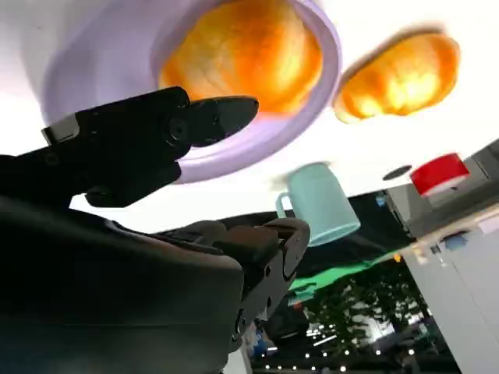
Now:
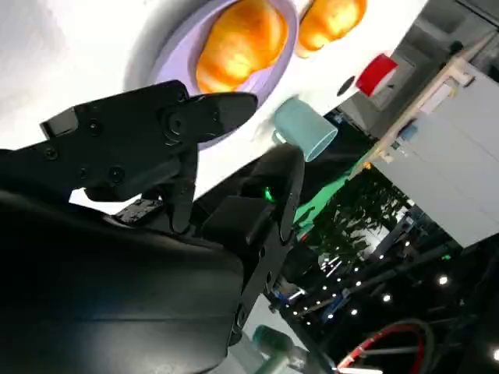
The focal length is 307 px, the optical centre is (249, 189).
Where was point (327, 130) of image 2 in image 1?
[347, 220]
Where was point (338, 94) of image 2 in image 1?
[384, 178]
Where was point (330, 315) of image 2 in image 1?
out of view
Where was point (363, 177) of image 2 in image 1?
[389, 265]
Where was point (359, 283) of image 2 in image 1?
[343, 368]
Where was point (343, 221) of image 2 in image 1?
[351, 300]
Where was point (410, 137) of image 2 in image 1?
[455, 248]
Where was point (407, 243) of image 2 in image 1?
[411, 351]
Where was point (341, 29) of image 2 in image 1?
[405, 103]
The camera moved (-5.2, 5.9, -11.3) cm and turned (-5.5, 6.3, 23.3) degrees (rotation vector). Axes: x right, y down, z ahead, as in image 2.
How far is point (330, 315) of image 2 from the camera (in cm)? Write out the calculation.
In image 1: out of view, so can't triangulate
Depth ≈ 524.1 cm
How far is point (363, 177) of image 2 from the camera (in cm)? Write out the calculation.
In image 1: (389, 265)
Lens distortion: small
Corrected for the turn = (389, 265) rotated by (5.5, -6.3, -23.3) degrees = (361, 181)
Shift in y = 181 - 177 = 4 px, too small to triangulate
Depth ≈ 386.3 cm
